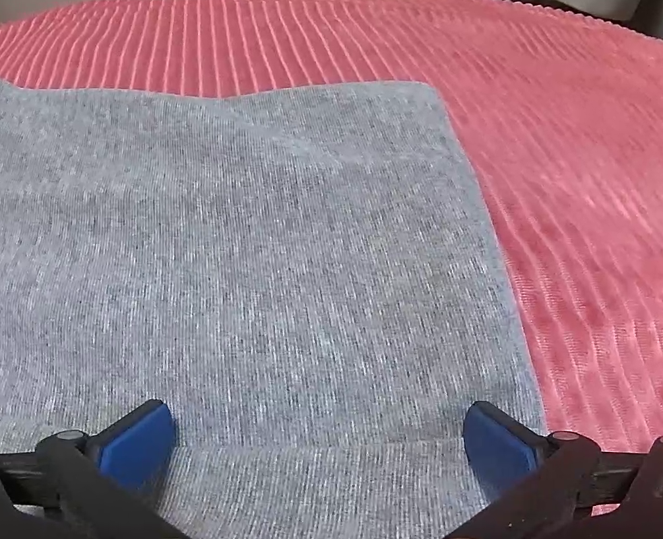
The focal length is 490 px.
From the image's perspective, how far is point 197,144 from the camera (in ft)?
0.78

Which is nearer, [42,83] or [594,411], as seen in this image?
[594,411]

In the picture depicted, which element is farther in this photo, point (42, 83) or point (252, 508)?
point (42, 83)

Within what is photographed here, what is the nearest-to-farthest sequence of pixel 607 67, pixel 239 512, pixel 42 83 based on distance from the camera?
pixel 239 512
pixel 42 83
pixel 607 67

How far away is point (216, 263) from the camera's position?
20.3 centimetres

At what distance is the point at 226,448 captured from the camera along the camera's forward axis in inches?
6.13

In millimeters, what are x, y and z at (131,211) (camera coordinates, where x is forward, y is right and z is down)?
(214, -92, -28)

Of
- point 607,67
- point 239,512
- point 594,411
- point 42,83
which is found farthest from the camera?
point 607,67

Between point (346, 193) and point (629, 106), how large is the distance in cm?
34.5

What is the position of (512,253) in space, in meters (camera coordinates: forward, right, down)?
(0.236, 0.091, -0.008)

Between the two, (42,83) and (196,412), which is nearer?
(196,412)

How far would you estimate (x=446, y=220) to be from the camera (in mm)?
213

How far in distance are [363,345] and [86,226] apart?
13.3cm

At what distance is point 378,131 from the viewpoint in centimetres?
25.4

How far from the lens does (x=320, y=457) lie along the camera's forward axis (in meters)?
0.15

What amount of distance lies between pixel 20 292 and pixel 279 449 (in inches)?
4.95

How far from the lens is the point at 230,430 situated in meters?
0.16

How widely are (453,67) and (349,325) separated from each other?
303 mm

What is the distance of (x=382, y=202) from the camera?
8.81 inches

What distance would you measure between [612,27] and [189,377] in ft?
2.34

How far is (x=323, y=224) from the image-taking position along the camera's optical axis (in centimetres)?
21.7

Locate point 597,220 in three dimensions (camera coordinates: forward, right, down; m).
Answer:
(0.264, 0.158, -0.031)

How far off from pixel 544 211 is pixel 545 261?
44mm
